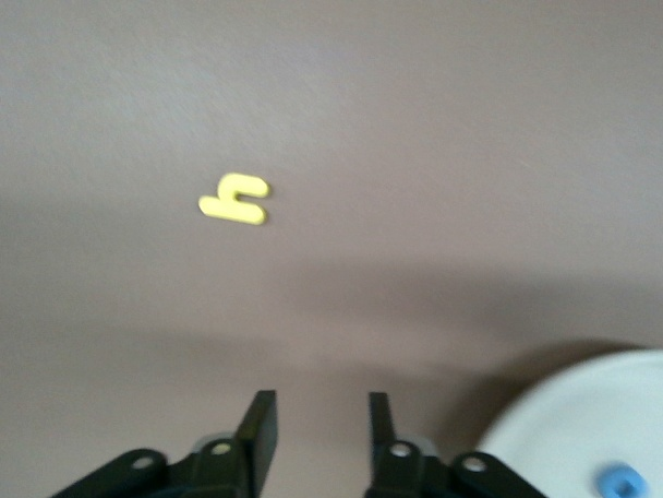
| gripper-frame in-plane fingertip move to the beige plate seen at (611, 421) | right: 0.16 metres, down: 0.04 metres |
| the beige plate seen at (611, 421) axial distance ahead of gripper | 0.07 metres |
